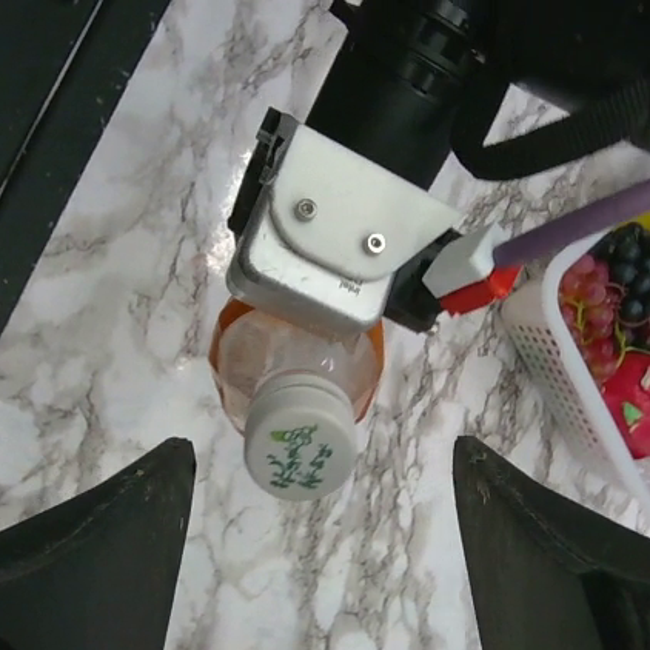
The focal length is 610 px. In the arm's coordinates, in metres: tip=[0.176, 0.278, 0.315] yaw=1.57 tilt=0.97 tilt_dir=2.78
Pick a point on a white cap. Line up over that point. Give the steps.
White cap: at (299, 432)
Spot straight below the gripper: (307, 449)
Error right in the image ≈ -0.003 m
Error up in the image ≈ 0.005 m
Image right, in the arm's axes = (cos(yaw), sin(yaw)) = (cos(1.57), sin(1.57)) = (0.001, 1.000)
Image up, in the arm's axes = (-sin(yaw), cos(yaw)) = (-1.000, 0.001)
Move = error right * image right + error up * image up = -0.003 * (0.001, 1.000) + 0.005 * (-1.000, 0.001) = (-0.005, -0.003) m
Goal = tip + move = (0.176, 0.278) + (-0.005, -0.003) = (0.171, 0.275) m
Distance to move = sqrt((-0.005)^2 + (-0.003)^2) = 0.006 m
Already lined up (within 0.02 m)? 0.006 < 0.02, so yes
